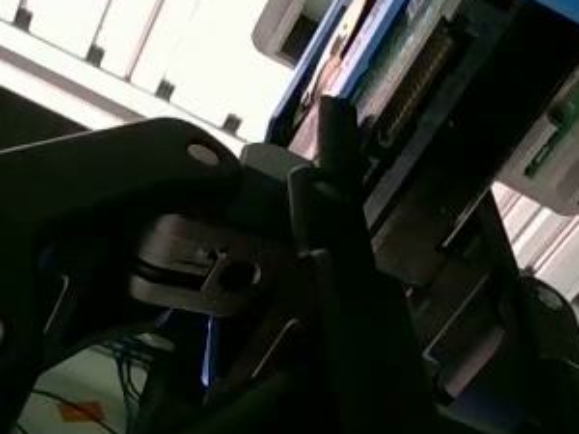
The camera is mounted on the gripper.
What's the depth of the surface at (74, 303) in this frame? 10 centimetres
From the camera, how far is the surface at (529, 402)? 10 centimetres
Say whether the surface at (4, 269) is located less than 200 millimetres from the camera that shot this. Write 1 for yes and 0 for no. 1
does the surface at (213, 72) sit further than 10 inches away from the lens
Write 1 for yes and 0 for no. 1
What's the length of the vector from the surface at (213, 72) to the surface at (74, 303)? 32 centimetres
